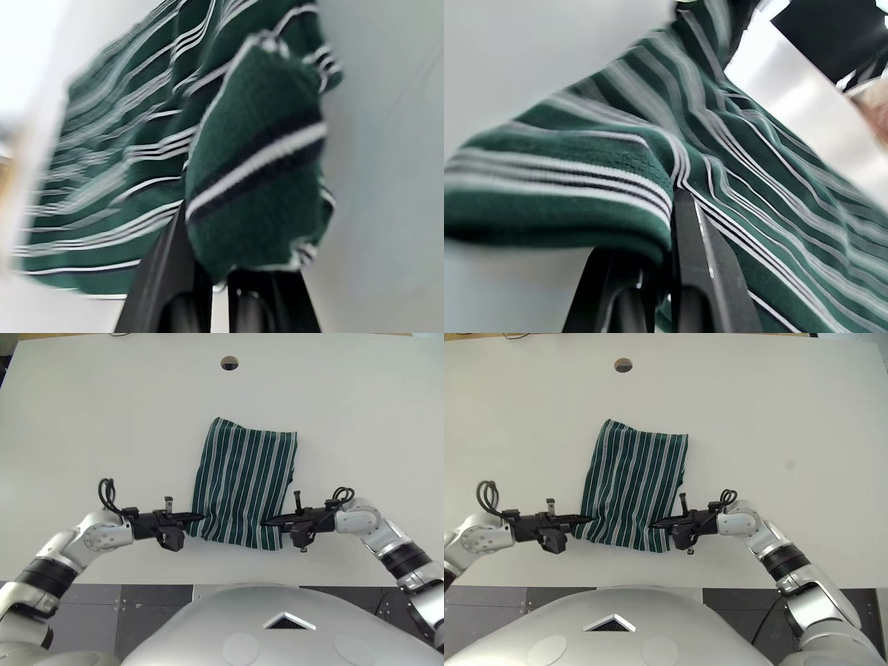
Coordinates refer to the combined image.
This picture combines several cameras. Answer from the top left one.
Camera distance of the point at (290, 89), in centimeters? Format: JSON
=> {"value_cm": 6.4}
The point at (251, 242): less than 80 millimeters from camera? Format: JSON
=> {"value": true}
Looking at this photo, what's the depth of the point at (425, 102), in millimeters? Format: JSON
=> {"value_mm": 94}
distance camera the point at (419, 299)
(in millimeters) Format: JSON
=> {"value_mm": 78}
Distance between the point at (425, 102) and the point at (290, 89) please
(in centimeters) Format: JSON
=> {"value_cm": 7.3}
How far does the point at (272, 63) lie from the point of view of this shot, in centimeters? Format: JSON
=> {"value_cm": 6.6}
